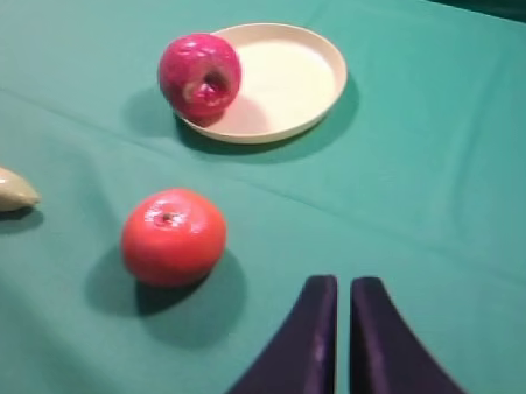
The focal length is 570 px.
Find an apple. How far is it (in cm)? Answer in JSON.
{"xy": [173, 241], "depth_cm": 41.8}
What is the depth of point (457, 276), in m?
0.46
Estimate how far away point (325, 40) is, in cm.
63.8
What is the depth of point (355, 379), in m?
0.11
